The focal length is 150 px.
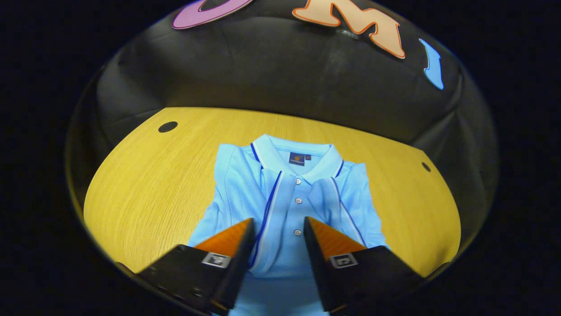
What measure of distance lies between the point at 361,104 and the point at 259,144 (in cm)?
28.5

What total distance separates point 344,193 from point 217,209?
6.14 inches

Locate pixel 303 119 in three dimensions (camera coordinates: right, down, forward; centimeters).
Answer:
(5.8, -10.9, 34.6)

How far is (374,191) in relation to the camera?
19.4 centimetres

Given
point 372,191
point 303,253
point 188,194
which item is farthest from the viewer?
point 372,191

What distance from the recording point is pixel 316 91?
303 mm

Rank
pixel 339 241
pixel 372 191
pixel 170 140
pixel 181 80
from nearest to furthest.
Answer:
pixel 339 241, pixel 372 191, pixel 170 140, pixel 181 80

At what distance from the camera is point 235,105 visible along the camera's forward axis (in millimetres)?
338

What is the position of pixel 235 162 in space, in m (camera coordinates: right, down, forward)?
(-0.059, 0.007, 0.183)

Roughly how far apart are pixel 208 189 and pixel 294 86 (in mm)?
296

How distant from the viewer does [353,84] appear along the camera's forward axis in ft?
0.90

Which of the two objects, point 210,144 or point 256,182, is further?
point 210,144

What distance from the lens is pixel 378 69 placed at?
22.3cm

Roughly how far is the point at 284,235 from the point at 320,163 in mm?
124

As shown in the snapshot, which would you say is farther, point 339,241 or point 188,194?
point 188,194

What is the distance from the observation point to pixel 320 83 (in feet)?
0.94

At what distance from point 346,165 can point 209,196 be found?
20.8 cm

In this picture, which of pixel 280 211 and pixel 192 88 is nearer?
pixel 280 211

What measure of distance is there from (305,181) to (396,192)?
0.19 m

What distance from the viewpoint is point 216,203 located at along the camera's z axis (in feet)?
0.47

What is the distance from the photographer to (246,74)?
27.5 centimetres

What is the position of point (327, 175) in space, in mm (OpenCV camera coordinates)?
(64, 27, 189)

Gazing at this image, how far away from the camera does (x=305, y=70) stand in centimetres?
26.4
